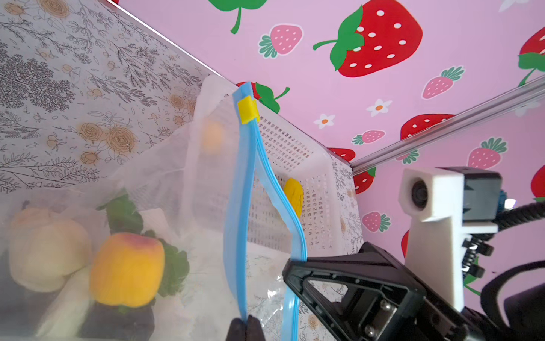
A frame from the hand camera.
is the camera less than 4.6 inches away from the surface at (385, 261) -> no
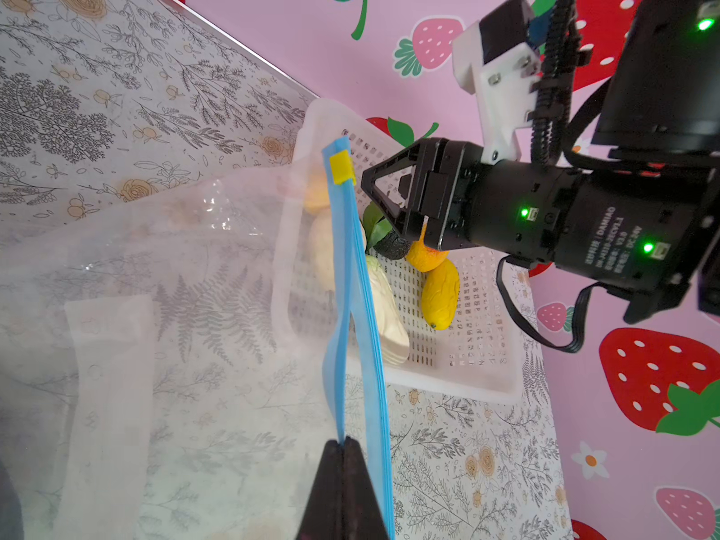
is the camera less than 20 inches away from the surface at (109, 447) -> yes
